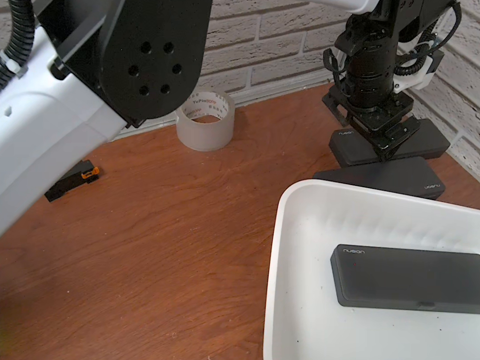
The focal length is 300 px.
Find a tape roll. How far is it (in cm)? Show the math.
Location: (204, 137)
Edges: (202, 151), (206, 90)
Size in pixels = √((206 − 202)² + (151 − 90)²) = 61 px
Actual size ≈ 10.4 cm
Depth = focal length × actual size / size in pixels = 300 × 10.4 / 61 = 51.1 cm
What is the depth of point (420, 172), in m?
0.459
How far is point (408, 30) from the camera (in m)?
0.328
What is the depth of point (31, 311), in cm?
33.3
